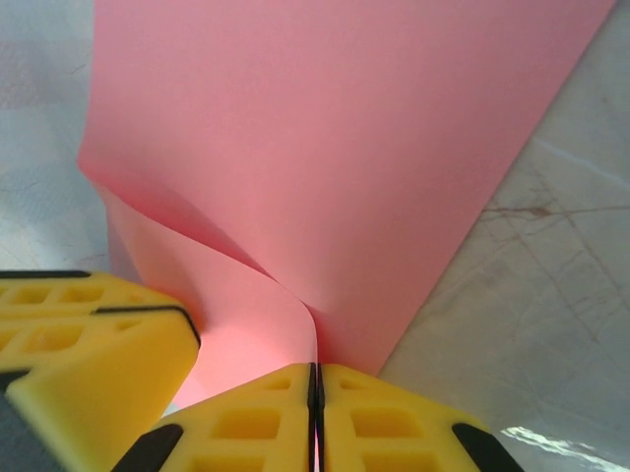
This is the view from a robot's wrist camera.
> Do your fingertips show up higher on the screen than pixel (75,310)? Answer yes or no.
no
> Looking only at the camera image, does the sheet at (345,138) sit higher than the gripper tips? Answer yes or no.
yes
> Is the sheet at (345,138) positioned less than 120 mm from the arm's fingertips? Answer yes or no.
yes
